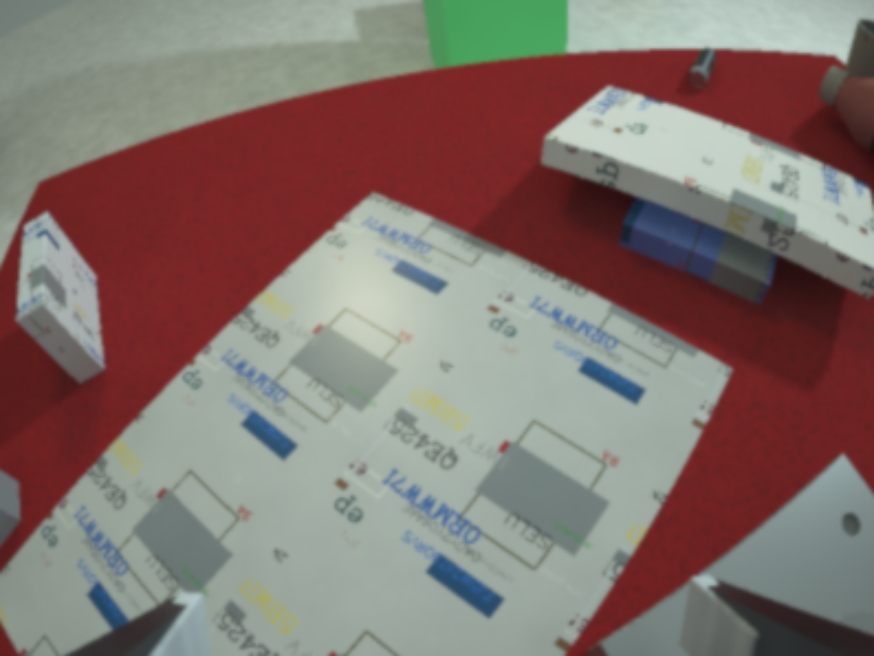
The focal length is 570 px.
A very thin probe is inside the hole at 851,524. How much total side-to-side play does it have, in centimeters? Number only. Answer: 0.9
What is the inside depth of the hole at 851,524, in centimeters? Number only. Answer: 0.4
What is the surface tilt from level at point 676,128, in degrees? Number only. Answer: 11
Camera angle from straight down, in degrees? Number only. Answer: 37
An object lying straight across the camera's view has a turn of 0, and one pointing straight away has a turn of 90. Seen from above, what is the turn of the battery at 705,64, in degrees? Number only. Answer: 58
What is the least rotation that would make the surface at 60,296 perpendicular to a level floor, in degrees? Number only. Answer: 0
